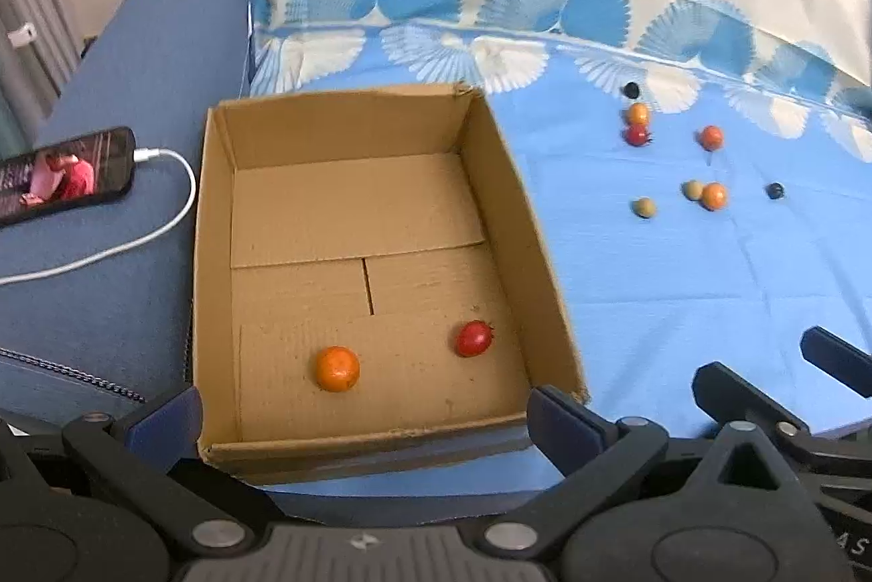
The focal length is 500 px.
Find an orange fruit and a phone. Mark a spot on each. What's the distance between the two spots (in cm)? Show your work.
Orange fruit: at (336, 367), depth ≈ 40.8 cm
Phone: at (57, 176), depth ≈ 36.5 cm
Gap across the image ≈ 29.1 cm
Depth gap = 40.8 - 36.5 = 4.3 cm
Total distance = sqrt(gap across the image^2 + depth gap^2) = sqrt(29.1^2 + 4.3^2) = 29.4 cm
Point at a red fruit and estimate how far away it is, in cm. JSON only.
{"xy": [473, 337], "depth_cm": 43.2}
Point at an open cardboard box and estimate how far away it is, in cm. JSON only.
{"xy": [522, 250], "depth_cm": 42.9}
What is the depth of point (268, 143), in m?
0.521
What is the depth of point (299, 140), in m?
0.525
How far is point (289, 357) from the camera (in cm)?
44.5
